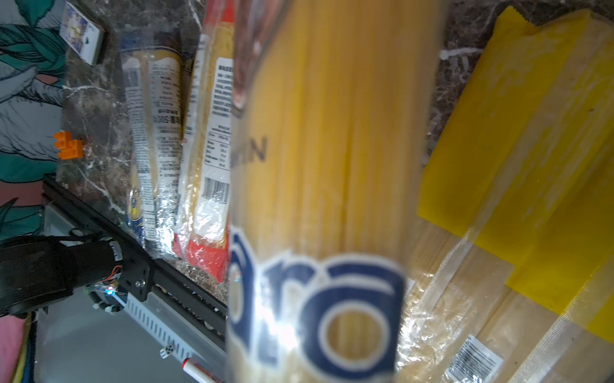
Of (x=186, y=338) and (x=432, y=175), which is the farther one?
(x=186, y=338)

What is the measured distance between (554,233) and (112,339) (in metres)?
0.646

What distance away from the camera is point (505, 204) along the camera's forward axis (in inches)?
5.83

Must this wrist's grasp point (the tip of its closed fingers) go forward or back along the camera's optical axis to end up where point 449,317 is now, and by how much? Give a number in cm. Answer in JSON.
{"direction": "forward", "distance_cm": 7.0}

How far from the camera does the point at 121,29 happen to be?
1.168 feet

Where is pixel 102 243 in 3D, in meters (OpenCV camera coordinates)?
(-0.341, 0.073, 0.363)

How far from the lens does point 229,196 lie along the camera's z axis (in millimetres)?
216

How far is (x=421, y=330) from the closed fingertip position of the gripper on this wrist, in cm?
13.3

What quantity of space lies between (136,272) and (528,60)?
0.523m

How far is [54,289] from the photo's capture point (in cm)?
29.7

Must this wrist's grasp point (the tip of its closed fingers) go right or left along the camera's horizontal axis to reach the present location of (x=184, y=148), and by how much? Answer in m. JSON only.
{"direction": "left", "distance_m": 0.127}

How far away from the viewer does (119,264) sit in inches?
14.52

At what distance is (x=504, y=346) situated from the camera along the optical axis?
157 mm

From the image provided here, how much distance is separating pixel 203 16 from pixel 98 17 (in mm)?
251

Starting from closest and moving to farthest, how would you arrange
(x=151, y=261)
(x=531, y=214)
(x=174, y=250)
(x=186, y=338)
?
(x=531, y=214)
(x=174, y=250)
(x=186, y=338)
(x=151, y=261)

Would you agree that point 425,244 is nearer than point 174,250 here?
Yes

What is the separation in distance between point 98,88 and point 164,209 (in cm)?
29.9

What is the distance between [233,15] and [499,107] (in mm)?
226

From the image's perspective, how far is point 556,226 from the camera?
0.144 metres

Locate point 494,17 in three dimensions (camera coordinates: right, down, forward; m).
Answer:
(0.151, -0.133, 0.171)

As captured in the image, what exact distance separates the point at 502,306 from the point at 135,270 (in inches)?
18.68

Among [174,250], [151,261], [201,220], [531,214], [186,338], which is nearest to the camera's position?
[531,214]

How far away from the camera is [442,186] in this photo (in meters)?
0.170

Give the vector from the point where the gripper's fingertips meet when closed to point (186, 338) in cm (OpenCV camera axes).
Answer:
(-18.2, 15.3, 23.5)

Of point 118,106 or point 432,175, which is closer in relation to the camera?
point 432,175

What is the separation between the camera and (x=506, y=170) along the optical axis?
0.485 feet

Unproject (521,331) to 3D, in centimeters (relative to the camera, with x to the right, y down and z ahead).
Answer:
(15.5, 9.0, 15.3)
